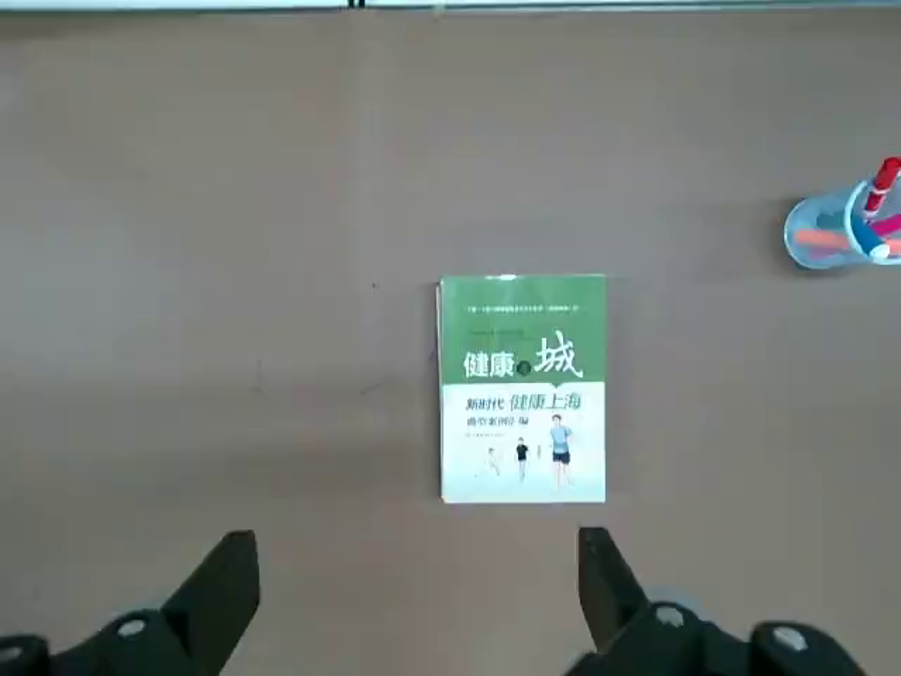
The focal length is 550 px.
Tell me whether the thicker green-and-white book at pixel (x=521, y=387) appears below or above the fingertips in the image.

above

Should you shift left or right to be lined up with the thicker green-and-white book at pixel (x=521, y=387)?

right

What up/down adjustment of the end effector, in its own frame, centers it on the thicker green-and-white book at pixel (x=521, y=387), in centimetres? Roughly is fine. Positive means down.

4

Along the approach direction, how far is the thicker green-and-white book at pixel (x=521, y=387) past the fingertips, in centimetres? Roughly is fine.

42

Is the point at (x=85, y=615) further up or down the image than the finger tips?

down

